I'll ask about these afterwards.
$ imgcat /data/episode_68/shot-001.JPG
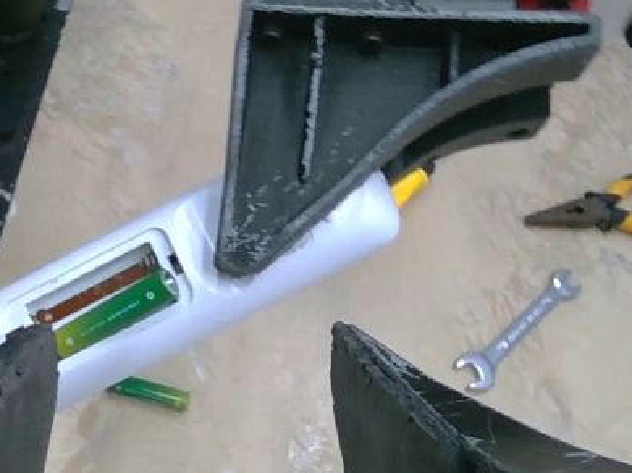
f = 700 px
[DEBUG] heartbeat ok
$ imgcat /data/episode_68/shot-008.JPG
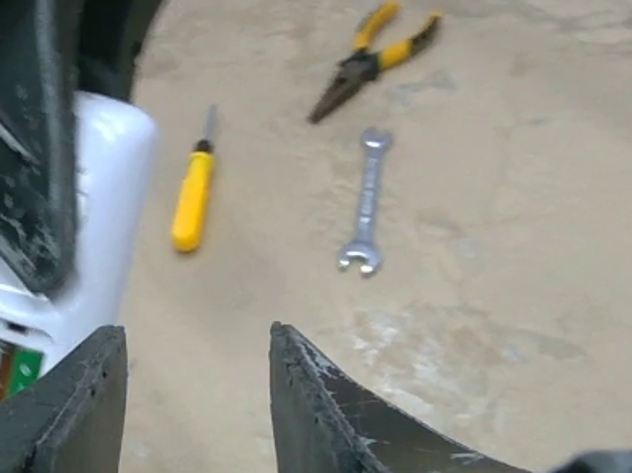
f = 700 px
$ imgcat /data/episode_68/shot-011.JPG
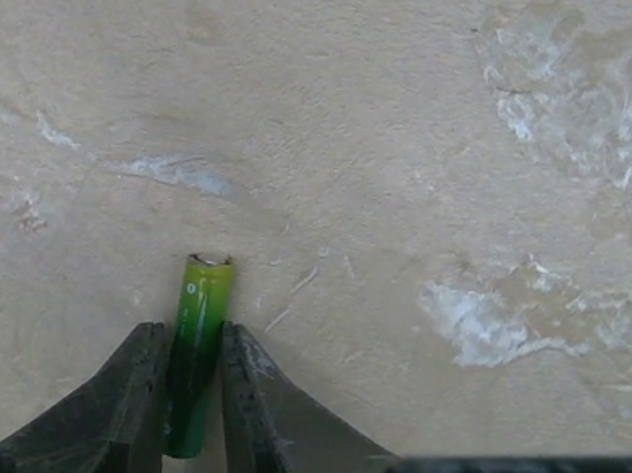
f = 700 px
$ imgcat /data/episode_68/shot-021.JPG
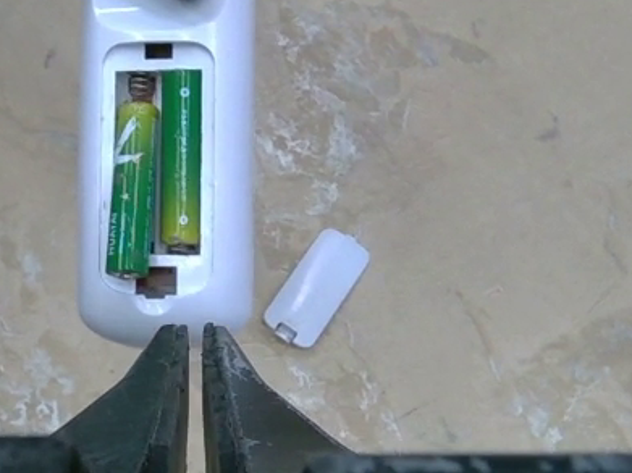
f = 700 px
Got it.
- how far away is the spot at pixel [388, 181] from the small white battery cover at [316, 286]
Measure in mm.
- 69 millimetres
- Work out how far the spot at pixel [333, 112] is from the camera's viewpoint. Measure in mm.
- 378 millimetres
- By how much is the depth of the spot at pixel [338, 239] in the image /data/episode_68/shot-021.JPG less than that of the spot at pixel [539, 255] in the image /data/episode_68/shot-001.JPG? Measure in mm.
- 171 millimetres
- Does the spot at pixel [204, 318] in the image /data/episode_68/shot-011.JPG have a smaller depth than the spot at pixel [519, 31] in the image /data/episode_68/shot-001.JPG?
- yes
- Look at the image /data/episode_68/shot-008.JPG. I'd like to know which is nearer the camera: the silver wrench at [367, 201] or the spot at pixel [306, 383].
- the spot at pixel [306, 383]
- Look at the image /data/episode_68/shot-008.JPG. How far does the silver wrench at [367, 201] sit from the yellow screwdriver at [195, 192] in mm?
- 113 millimetres
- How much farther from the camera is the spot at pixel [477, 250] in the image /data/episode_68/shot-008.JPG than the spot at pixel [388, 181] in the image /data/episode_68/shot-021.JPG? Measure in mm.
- 69 millimetres
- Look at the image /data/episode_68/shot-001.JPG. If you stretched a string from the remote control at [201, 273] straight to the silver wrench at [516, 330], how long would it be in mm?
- 313 millimetres
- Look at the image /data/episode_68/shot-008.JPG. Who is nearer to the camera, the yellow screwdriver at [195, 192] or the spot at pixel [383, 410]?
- the spot at pixel [383, 410]
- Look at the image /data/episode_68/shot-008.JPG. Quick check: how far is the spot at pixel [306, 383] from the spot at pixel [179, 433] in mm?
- 279 millimetres
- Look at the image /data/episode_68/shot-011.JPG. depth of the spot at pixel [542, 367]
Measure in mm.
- 156 millimetres
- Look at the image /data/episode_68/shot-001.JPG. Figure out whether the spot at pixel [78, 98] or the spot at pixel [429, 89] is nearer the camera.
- the spot at pixel [429, 89]
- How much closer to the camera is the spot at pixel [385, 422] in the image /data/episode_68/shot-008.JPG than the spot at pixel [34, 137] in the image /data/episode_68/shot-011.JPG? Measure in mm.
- 51 millimetres
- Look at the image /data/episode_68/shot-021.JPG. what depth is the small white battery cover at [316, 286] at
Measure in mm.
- 343 millimetres
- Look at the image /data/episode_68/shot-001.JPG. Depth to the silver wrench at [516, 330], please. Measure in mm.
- 477 millimetres
